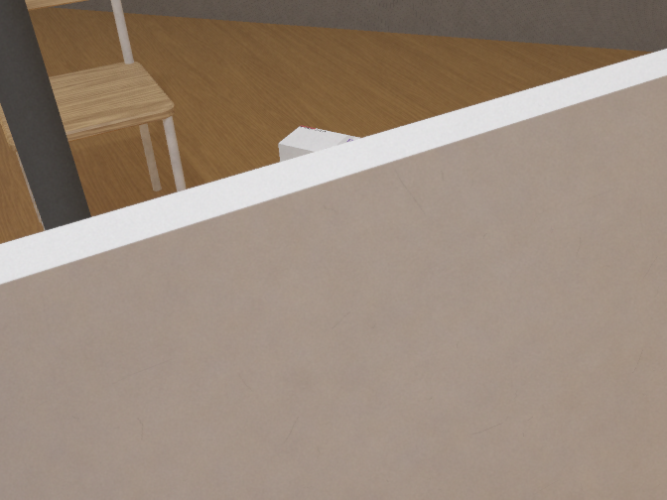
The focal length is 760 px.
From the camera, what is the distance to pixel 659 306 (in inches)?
15.30

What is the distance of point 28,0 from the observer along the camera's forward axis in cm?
217.6

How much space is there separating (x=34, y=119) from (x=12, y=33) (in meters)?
0.08

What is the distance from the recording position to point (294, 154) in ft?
3.53

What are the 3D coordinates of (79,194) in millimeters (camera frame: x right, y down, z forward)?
(-265, -58, 807)

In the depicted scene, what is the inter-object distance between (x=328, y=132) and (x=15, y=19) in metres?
0.49

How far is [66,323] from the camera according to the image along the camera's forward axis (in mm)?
223

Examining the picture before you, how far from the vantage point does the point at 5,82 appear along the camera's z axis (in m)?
0.72

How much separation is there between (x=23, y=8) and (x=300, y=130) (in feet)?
1.55

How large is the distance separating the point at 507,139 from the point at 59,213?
0.63 metres

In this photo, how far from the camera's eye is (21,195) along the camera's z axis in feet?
8.75

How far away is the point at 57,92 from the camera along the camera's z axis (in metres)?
2.22

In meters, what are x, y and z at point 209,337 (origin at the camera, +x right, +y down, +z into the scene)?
(-0.041, 0.029, 0.252)

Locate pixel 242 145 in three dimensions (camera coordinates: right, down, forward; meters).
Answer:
(-0.344, -0.398, 2.897)

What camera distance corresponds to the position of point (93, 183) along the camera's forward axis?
2.72 m

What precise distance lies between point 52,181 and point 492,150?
61.1cm

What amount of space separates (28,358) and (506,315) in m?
0.19

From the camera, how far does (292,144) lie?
107.3cm
